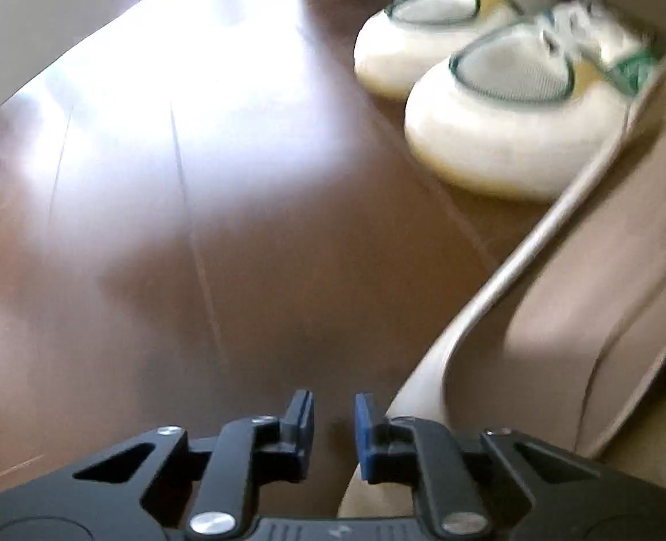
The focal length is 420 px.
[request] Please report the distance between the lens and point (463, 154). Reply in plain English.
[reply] Close to 10.3 in.
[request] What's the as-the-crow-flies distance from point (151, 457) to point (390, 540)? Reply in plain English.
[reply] It's about 1.9 in.
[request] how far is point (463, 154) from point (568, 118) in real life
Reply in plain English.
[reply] 2.9 in or so.
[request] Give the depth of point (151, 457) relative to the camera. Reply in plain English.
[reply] Depth: 2.9 in.
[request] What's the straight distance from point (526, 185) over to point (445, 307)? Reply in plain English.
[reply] Roughly 3.7 in.
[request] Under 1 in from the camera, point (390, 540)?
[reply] No
